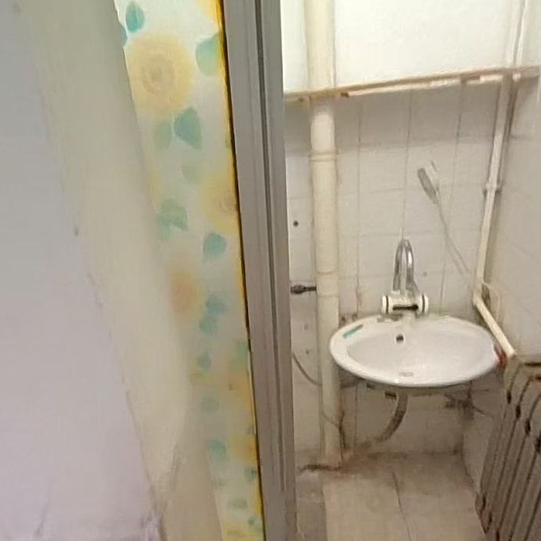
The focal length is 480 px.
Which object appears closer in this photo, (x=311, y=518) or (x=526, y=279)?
(x=526, y=279)

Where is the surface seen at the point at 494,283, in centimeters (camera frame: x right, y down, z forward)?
(80.2, 5.6, 175.9)

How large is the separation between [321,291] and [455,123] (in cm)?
69.9

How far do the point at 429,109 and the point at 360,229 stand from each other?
0.439 m

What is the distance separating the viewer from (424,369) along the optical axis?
71.67 inches

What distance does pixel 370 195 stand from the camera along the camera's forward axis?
5.849ft

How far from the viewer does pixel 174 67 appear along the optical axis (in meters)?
0.449

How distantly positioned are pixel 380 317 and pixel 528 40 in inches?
38.13

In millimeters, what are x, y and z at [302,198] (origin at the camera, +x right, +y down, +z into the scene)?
(110, -240, 1730)

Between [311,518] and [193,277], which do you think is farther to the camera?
[311,518]

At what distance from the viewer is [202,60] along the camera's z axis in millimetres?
444

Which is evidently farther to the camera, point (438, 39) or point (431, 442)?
point (431, 442)

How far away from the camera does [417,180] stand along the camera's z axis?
174.8 cm

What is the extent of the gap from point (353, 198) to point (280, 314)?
52.63 inches

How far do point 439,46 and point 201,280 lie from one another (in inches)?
55.94

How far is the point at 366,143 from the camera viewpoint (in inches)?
66.99

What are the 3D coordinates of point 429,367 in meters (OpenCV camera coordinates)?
(0.607, 0.378, 1.818)

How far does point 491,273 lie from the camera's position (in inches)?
70.01

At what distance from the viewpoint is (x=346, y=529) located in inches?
73.33

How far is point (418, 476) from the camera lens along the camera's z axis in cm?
211.2

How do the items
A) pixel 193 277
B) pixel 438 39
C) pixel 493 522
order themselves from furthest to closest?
pixel 438 39 > pixel 493 522 > pixel 193 277

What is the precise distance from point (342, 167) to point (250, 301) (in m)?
1.310

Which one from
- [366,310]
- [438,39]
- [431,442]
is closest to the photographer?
[438,39]
